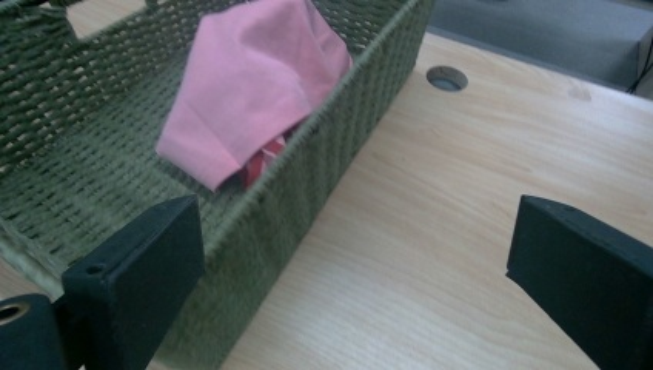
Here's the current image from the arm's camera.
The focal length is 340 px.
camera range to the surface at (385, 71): 276 millimetres.
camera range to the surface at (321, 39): 328 millimetres.
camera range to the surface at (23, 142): 289 millimetres.
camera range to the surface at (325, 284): 251 millimetres.
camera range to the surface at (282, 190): 181 millimetres.
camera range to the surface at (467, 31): 1580 millimetres.
